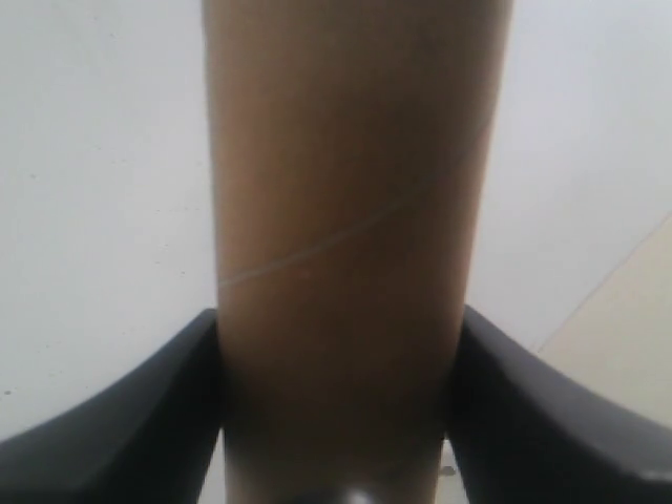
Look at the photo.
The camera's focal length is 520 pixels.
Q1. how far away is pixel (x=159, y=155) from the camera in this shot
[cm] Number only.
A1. 57

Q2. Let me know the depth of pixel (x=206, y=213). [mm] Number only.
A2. 591

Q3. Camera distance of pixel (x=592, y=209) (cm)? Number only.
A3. 87

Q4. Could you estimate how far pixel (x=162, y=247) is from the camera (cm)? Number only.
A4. 57

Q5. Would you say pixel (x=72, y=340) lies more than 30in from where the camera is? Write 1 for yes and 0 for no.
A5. 0

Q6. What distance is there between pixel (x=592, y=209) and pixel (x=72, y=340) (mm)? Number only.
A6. 790

